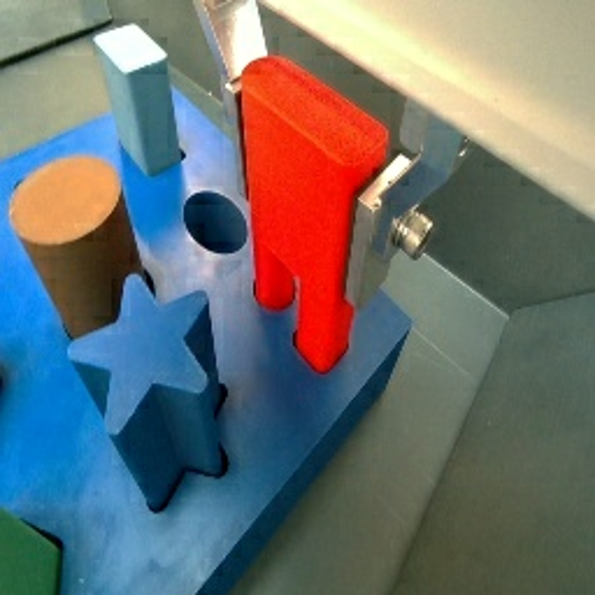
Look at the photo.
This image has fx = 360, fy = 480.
**What is the Euclidean distance between the spot at (159, 298) and the brown cylinder located at (75, 238)?**
roughly 54 mm

**At which pixel can you see the blue star peg, and how far away, in mm?**
(154, 373), 108 mm

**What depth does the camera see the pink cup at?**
can't see any pink cup

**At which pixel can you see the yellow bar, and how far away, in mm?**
no yellow bar in this image

